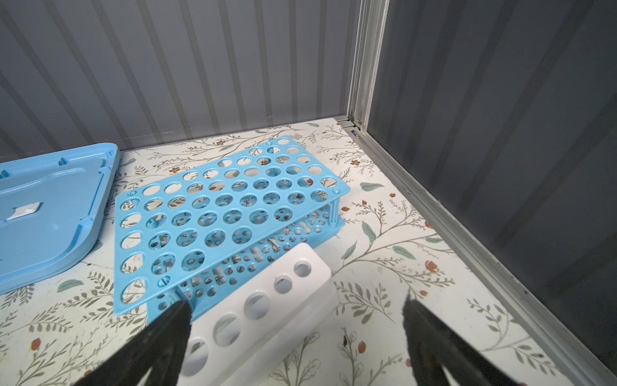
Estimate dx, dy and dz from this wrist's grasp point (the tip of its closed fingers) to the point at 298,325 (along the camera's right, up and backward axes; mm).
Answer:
(2, -54, -81)

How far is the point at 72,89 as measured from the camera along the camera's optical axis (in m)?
0.354

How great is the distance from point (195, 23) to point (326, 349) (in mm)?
444

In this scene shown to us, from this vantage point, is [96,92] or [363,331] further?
[96,92]

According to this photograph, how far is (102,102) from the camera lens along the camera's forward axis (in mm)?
375

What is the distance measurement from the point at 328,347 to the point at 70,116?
1.709ft

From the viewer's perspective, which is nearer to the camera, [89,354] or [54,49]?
[89,354]

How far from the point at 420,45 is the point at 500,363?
1.171 feet

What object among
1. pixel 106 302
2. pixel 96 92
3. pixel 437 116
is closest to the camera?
pixel 106 302

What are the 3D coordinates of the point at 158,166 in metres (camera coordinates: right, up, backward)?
(-0.227, 0.034, -0.354)

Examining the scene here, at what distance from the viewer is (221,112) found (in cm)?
43.8

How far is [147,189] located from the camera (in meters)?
0.249

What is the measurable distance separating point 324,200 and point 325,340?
109 millimetres

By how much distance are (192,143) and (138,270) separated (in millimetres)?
288

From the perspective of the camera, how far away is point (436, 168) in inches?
13.13

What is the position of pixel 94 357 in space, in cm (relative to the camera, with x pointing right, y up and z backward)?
(-16.0, -12.5, -17.0)

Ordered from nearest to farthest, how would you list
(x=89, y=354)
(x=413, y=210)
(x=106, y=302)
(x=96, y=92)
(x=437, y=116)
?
(x=89, y=354)
(x=106, y=302)
(x=413, y=210)
(x=437, y=116)
(x=96, y=92)

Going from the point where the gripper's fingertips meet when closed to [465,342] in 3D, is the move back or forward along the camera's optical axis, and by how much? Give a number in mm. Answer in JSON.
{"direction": "back", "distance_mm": 26}

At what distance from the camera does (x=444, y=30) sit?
0.279 meters

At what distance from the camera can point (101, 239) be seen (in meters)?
0.253

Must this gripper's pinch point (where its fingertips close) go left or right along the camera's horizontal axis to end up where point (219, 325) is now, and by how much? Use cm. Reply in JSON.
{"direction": "left", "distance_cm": 5.1}

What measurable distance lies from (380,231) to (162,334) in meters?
0.224

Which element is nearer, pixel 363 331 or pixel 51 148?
pixel 363 331

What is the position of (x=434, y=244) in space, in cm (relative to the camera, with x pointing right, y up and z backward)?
(14.8, -5.6, -23.2)

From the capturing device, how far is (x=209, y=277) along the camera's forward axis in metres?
0.205

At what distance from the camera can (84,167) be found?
1.137 ft

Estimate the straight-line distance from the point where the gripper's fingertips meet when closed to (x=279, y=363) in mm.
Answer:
104
